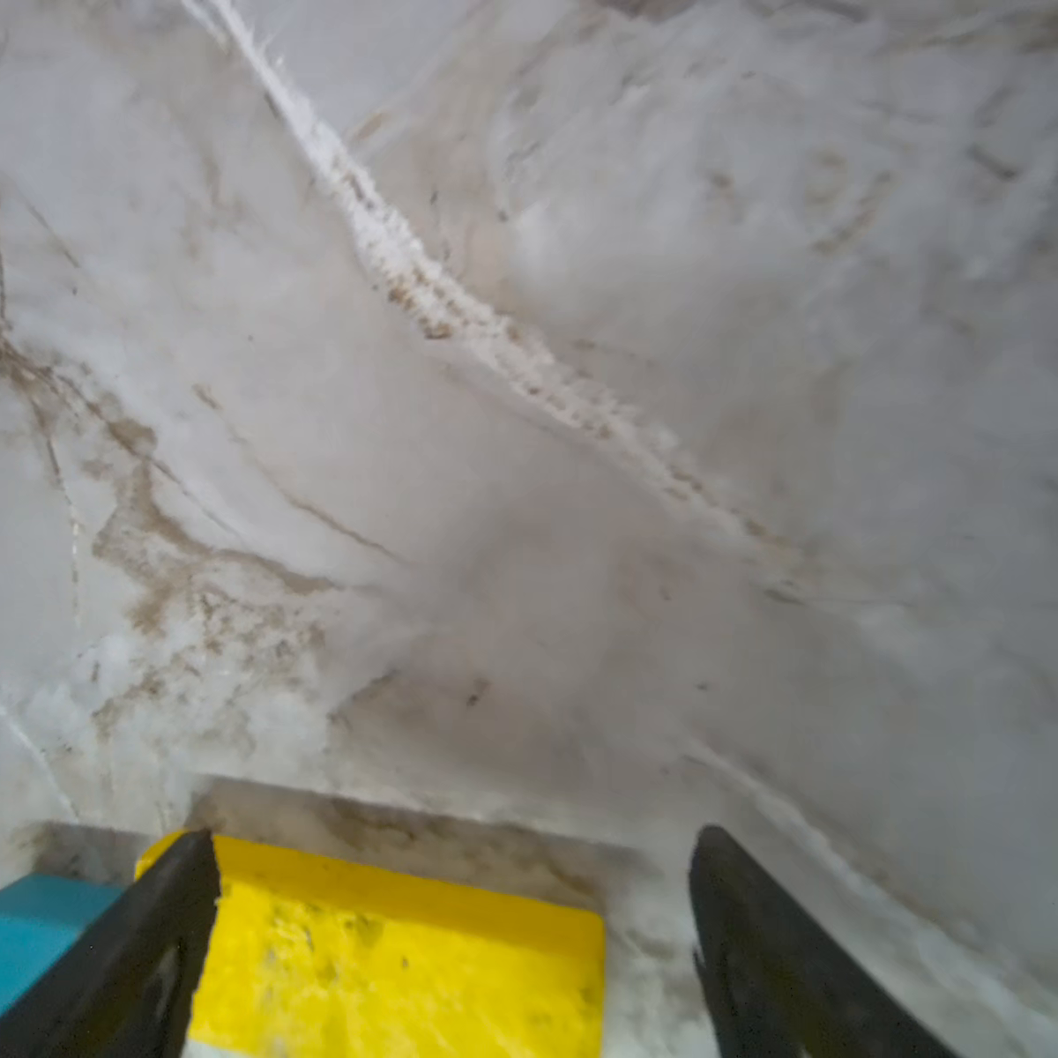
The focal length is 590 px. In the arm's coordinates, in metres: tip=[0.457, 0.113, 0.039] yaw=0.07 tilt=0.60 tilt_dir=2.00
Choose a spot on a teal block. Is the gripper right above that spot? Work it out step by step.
Teal block: pixel (28, 923)
Where the gripper would land: (483, 815)
Gap right in the image ≈ -0.090 m
Gap up in the image ≈ -0.023 m
Image right, in the arm's axes = (cos(yaw), sin(yaw)) = (cos(0.07), sin(0.07)) = (0.998, 0.070)
Image up, in the arm's axes = (-sin(yaw), cos(yaw)) = (-0.070, 0.998)
Move = gap right * image right + gap up * image up = -0.090 * (0.998, 0.070) + (-0.023) * (-0.070, 0.998) = (-0.088, -0.029) m
Goal = tip + move = (0.457, 0.113) + (-0.088, -0.029) = (0.369, 0.084) m
Distance to move = sqrt((-0.088)^2 + (-0.029)^2) = 0.093 m
Lined up (within 0.02 m)? 0.093 >= 0.02, so no
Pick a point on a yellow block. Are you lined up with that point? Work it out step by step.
Yellow block: pixel (357, 960)
Where the gripper would land: (483, 815)
Gap right in the image ≈ -0.019 m
Gap up in the image ≈ -0.020 m
Image right, in the arm's axes = (cos(yaw), sin(yaw)) = (cos(0.07), sin(0.07)) = (0.998, 0.070)
Image up, in the arm's axes = (-sin(yaw), cos(yaw)) = (-0.070, 0.998)
Move = gap right * image right + gap up * image up = -0.019 * (0.998, 0.070) + (-0.020) * (-0.070, 0.998) = (-0.018, -0.021) m
Goal = tip + move = (0.457, 0.113) + (-0.018, -0.021) = (0.439, 0.092) m
Distance to move = sqrt((-0.018)^2 + (-0.021)^2) = 0.028 m
Lined up (within 0.02 m)? 0.028 >= 0.02, so no
